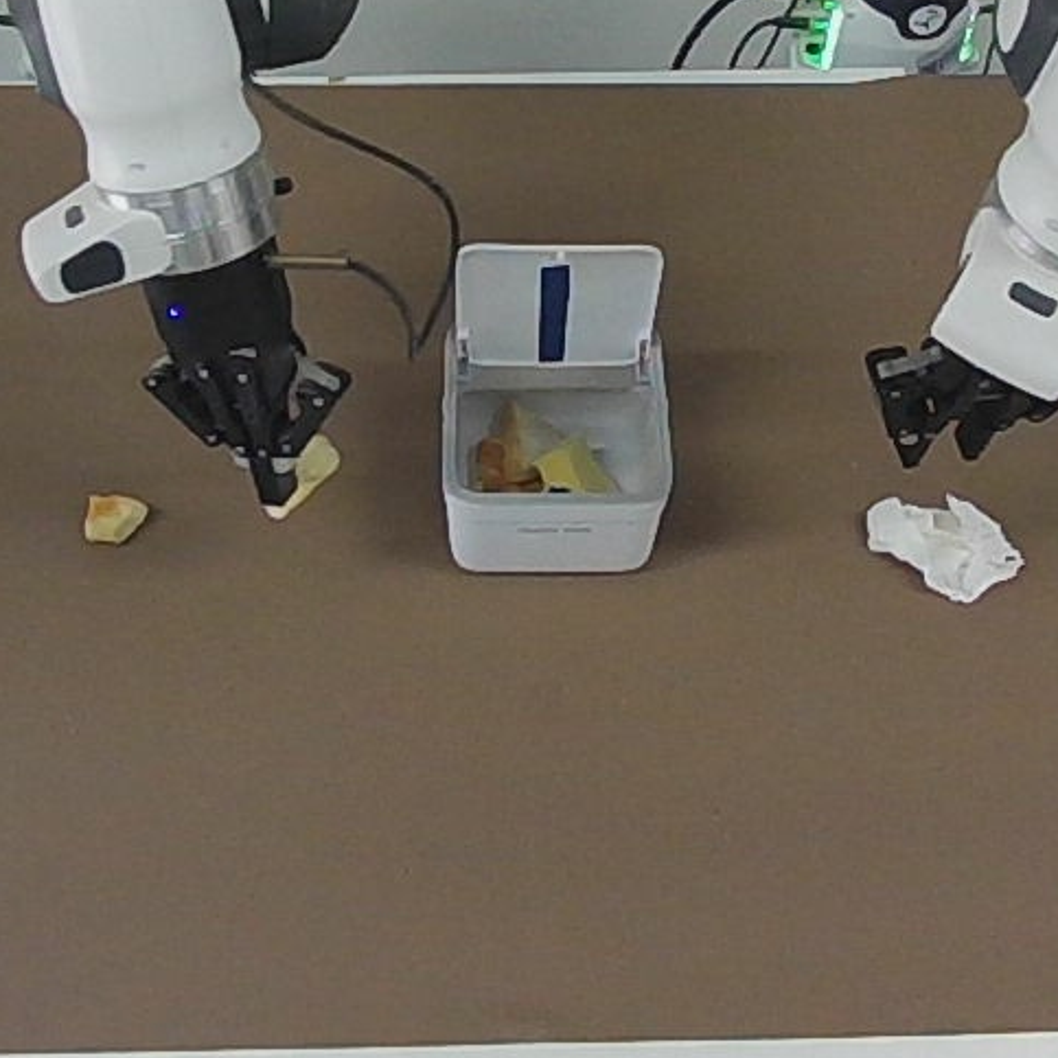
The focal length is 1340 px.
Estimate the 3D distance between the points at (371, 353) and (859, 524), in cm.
39.5
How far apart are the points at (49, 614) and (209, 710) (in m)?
0.136
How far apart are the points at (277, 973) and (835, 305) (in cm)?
64.7
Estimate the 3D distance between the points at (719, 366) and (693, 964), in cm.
44.2
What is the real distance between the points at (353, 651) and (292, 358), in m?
0.274
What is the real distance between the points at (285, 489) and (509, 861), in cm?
27.5
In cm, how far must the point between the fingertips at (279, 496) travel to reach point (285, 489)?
1.9
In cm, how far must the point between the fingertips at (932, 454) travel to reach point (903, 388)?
10.3
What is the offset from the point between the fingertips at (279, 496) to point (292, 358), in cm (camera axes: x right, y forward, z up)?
2.1, -7.9, 8.5
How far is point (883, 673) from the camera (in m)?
0.917
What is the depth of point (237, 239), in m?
0.683
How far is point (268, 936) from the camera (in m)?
0.812
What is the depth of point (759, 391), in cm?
105.1
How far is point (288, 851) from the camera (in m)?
0.842
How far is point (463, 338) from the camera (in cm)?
92.9
